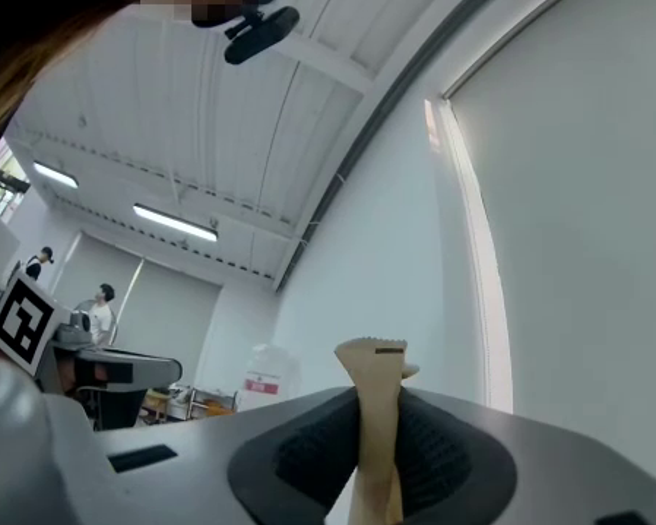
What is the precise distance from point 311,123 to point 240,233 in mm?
2367

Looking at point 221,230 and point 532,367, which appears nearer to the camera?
point 532,367

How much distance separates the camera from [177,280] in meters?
4.791

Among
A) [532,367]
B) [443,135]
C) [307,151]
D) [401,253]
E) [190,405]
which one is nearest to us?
[532,367]

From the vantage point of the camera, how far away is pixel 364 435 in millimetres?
89

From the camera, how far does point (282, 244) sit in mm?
3696

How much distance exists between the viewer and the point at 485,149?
64.2 centimetres

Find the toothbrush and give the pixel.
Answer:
(368, 486)

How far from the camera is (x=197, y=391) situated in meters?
3.719

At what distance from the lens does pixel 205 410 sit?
3.587 metres

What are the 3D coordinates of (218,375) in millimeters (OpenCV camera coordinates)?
(-2214, 2124, 3935)

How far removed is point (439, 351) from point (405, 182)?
24.05 inches

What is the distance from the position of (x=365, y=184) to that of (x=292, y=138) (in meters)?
1.182

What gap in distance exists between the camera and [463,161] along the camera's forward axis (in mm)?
706

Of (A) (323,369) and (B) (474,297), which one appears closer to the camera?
(B) (474,297)

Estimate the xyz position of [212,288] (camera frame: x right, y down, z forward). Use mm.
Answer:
(-2624, 558, 4879)

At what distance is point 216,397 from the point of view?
12.276 feet

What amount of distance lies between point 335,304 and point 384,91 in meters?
1.422
